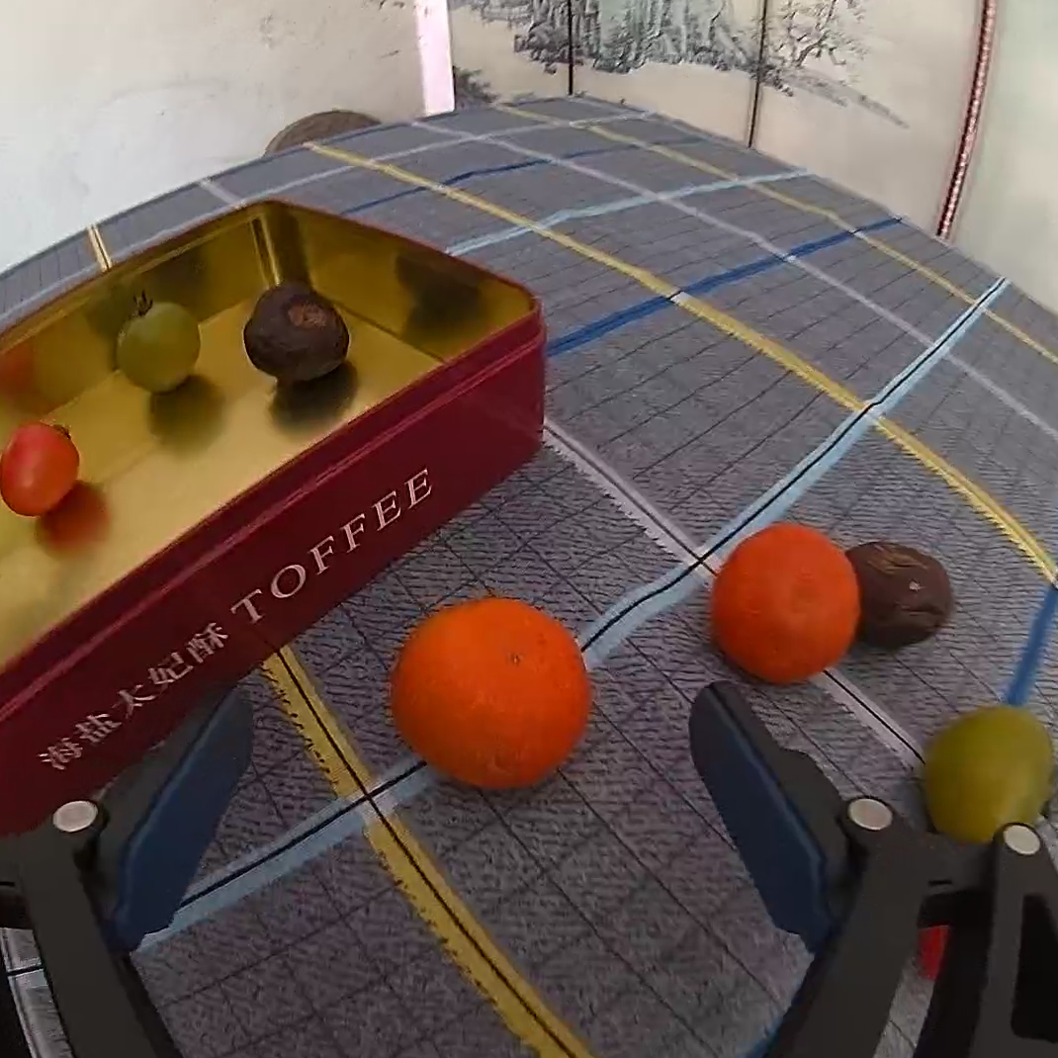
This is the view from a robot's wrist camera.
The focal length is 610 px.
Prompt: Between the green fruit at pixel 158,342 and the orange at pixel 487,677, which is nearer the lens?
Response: the orange

